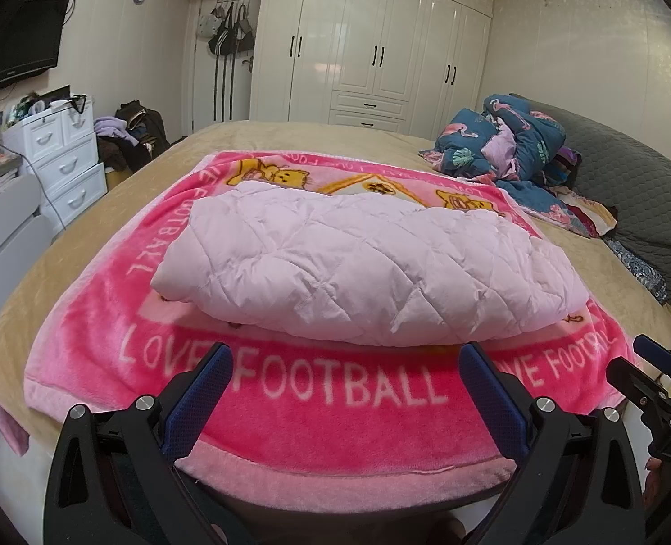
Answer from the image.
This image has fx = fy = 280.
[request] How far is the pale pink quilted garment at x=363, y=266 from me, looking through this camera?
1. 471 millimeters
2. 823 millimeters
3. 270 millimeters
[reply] 3. 270 millimeters
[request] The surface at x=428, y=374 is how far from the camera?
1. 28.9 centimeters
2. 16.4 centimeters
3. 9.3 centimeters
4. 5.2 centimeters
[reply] 1. 28.9 centimeters
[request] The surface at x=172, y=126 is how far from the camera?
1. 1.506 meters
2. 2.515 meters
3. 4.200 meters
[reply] 2. 2.515 meters
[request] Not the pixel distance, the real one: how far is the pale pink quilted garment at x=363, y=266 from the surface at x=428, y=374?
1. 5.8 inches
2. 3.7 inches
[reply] 1. 5.8 inches
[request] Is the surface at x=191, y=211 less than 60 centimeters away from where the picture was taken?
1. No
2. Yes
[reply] 2. Yes
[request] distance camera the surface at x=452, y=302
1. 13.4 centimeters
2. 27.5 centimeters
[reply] 2. 27.5 centimeters
